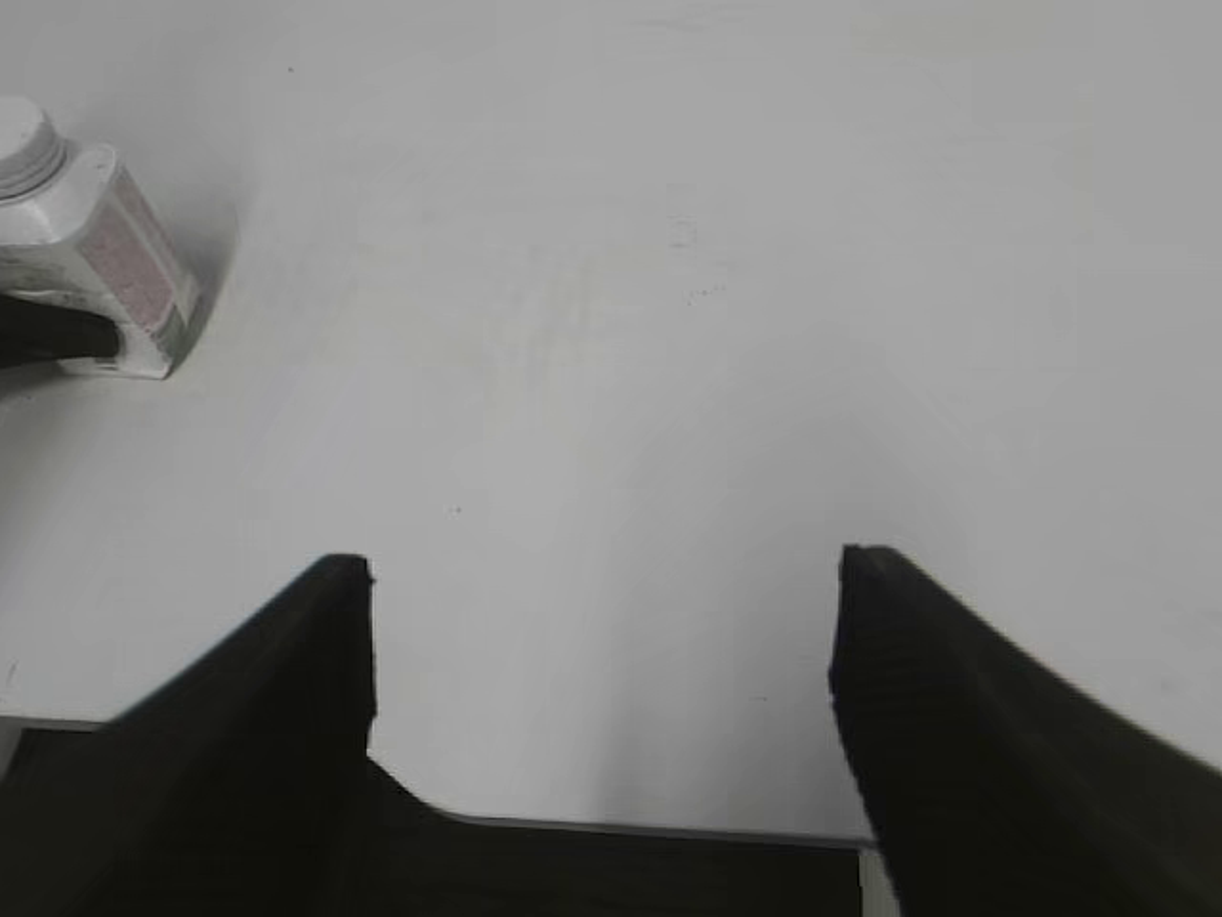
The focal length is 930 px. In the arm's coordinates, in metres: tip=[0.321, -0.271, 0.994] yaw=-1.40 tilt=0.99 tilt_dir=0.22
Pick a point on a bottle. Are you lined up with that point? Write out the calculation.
Bottle: at (105, 258)
Where the gripper would land if it went straight down: (643, 865)
Gap right in the image ≈ -0.212 m
Gap up in the image ≈ 0.224 m
Image right, in the arm's axes = (cos(yaw), sin(yaw)) = (cos(-1.40), sin(-1.40)) = (0.170, -0.985)
Image up, in the arm's axes = (-sin(yaw), cos(yaw)) = (0.985, 0.170)
Move = gap right * image right + gap up * image up = -0.212 * (0.170, -0.985) + 0.224 * (0.985, 0.170) = (0.185, 0.247) m
Goal = tip + move = (0.321, -0.271) + (0.185, 0.247) = (0.506, -0.024) m
Distance to move = sqrt(0.185^2 + 0.247^2) = 0.309 m
Lined up (within 0.02 m)? 0.309 >= 0.02, so no
